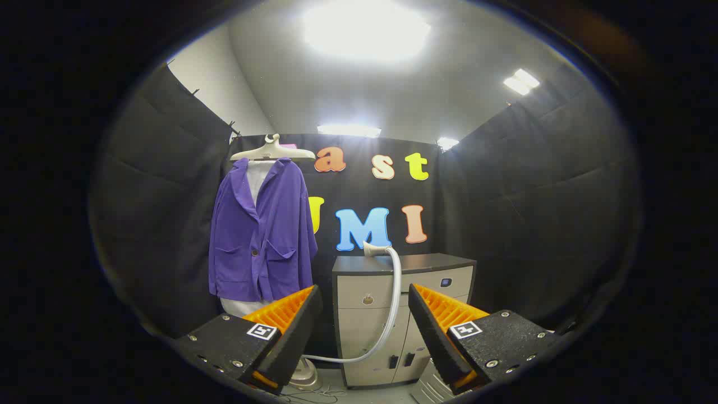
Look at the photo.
the spot at pixel 347,131 vs the purple jacket at 261,235 nearer camera: the purple jacket at 261,235
the spot at pixel 234,223 vs the spot at pixel 329,165 nearer camera: the spot at pixel 234,223
the spot at pixel 313,242 vs the spot at pixel 376,100 nearer camera: the spot at pixel 313,242
the spot at pixel 366,131 vs the spot at pixel 464,153 nearer camera: the spot at pixel 464,153
Euclidean the spot at pixel 313,242–the spot at pixel 376,100: 102.8 inches
spatial distance the purple jacket at 261,235 to the spot at pixel 347,131: 115.9 inches
